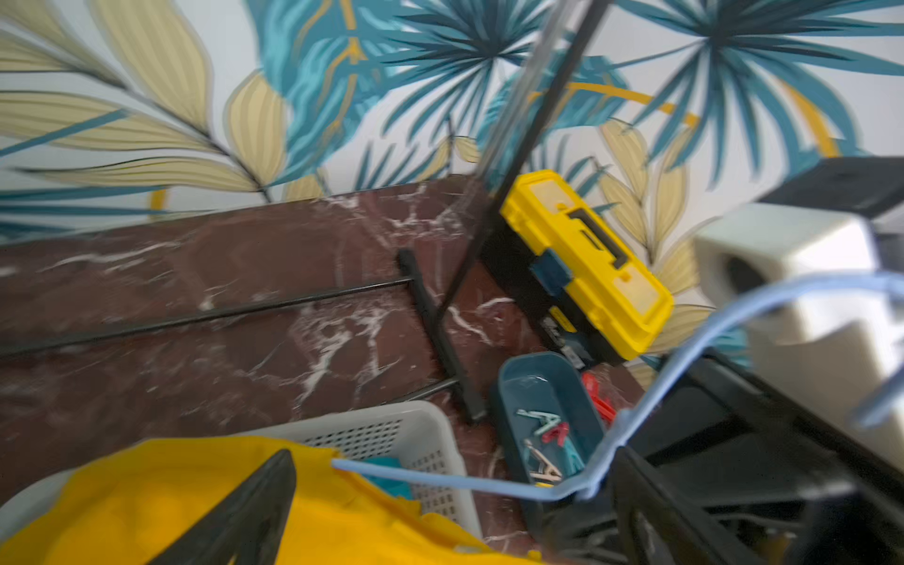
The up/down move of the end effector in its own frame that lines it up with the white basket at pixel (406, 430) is 22.9 cm down.
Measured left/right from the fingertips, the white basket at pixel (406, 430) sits 5.3 cm to the left.
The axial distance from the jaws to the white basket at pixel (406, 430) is 19.7 cm.
